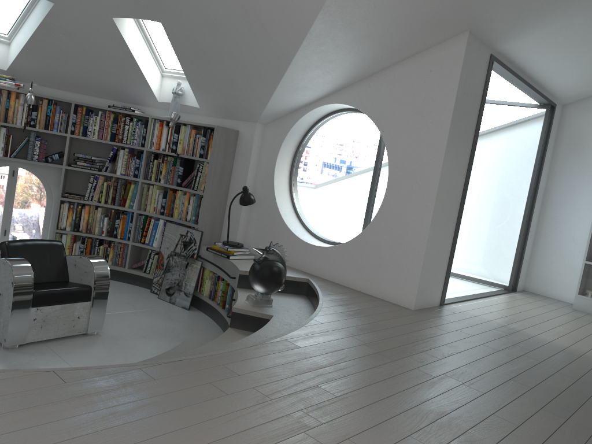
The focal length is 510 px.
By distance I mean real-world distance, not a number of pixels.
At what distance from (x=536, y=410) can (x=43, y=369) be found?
2466 mm

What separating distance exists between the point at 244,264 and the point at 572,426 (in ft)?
10.7

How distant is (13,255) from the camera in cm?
428

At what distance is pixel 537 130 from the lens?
2644 centimetres

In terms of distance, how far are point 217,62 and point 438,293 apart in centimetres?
313

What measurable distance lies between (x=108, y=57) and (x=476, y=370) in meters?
4.93

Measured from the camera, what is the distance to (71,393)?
2045mm

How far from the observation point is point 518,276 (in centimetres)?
651

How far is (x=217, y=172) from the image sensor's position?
19.1 feet

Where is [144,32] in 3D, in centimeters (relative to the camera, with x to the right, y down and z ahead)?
(-169, -195, 574)

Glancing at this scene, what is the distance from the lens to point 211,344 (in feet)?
12.4

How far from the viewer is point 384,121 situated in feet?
15.9

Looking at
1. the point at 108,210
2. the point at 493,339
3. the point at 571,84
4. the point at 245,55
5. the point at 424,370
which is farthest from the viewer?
the point at 108,210

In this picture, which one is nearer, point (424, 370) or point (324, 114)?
point (424, 370)

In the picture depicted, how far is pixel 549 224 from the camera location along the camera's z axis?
261 inches

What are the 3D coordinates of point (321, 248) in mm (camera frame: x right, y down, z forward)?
(257, 432, 5238)

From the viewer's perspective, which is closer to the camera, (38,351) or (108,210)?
(38,351)

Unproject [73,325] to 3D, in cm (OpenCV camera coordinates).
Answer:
(-186, 99, 427)

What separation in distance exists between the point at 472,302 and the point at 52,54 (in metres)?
5.29

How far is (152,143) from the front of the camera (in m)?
6.14

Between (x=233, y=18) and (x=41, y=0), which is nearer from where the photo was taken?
(x=233, y=18)

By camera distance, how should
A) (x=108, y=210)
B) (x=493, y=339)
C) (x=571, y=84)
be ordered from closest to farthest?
(x=493, y=339) < (x=571, y=84) < (x=108, y=210)

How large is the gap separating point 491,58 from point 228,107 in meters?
2.82
